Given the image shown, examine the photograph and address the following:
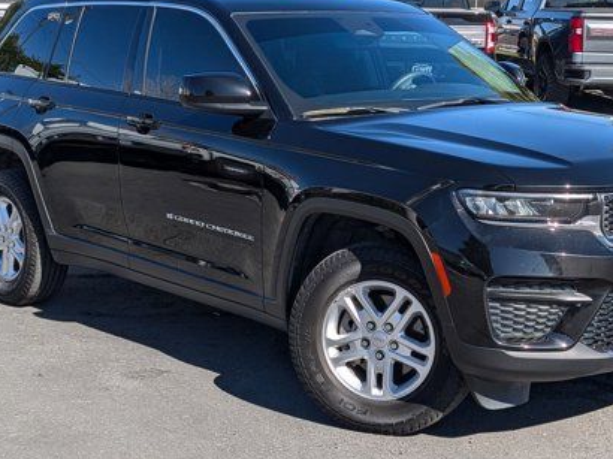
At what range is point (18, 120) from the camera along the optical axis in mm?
6800

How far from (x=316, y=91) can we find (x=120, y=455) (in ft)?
6.08

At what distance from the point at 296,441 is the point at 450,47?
2.45 m

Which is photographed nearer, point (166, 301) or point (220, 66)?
point (220, 66)

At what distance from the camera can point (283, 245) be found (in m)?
5.12

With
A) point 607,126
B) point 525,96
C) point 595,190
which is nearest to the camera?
point 595,190

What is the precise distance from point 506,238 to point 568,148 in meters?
0.57

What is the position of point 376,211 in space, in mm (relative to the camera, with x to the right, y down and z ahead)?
(278, -72, 4703)

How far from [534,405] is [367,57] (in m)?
1.85

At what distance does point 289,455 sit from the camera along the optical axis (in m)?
4.74

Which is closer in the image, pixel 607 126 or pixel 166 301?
pixel 607 126

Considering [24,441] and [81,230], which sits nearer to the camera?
[24,441]

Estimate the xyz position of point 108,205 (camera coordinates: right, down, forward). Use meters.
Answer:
(-1.03, -0.13, 6.17)

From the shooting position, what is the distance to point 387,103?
5.48 m

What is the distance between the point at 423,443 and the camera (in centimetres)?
485

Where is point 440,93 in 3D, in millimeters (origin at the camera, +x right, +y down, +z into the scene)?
(655, -666, 5734)

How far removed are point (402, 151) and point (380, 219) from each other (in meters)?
0.29

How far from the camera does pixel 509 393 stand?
463 cm

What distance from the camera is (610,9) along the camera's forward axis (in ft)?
56.5

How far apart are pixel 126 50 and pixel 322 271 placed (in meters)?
1.97

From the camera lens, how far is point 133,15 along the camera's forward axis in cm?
618

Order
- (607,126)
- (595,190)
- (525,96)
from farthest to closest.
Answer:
(525,96), (607,126), (595,190)

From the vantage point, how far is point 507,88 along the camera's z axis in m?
6.17
